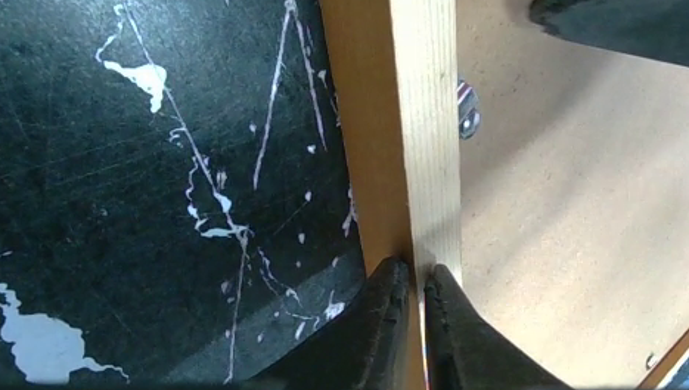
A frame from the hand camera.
In this image, is pixel 133,84 over 6.4cm away from the camera? (yes/no) yes
Report the depth value at pixel 509,127. Tell me briefly. Pixel 509,127 has a depth from the camera of 15.9cm.
What is the distance between pixel 289,6 and pixel 276,33, measured point to point? Tell me briefly. Going straight from pixel 289,6 to pixel 276,33 covers 0.5cm.
Let me know the depth of pixel 276,33. Tell me briefly. The camera is separated from pixel 276,33 by 11.5cm.
Looking at this photo, what's the depth of pixel 207,209? Tell me briefly. Seen from the camera, pixel 207,209 lies at a depth of 12.4cm.
How much is the distance from pixel 133,84 to pixel 300,127? Tell me briefly. A string stretched from pixel 133,84 to pixel 300,127 would measure 3.5cm.
